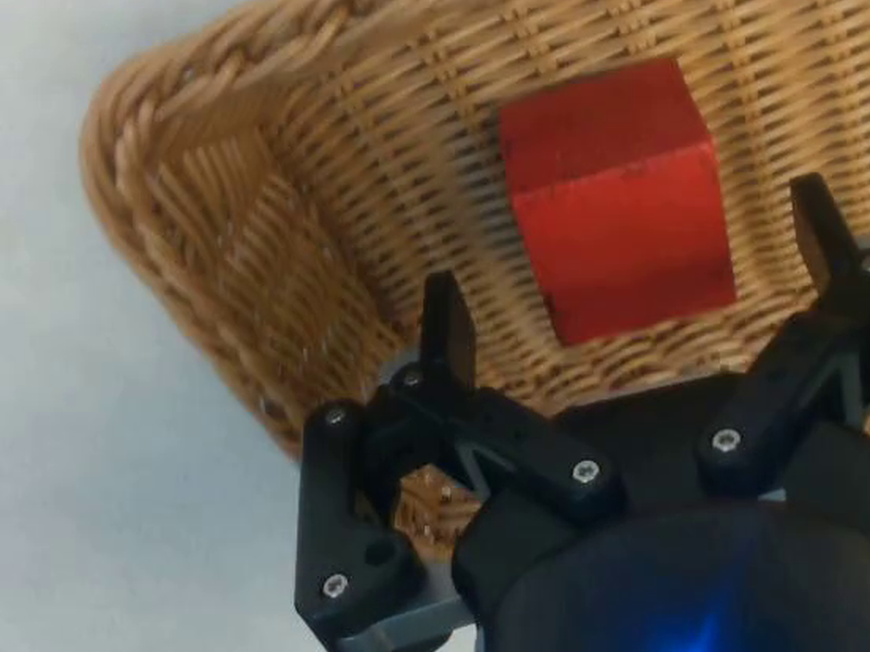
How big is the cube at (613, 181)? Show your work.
Real size ~ 7.0 cm
Edges: (585, 76), (652, 326)
Size in the image = sqrt((652 - 585)**2 + (326 - 76)**2) = 259 px
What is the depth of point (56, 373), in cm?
33.9
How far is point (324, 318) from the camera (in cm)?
28.5
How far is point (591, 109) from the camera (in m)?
0.245
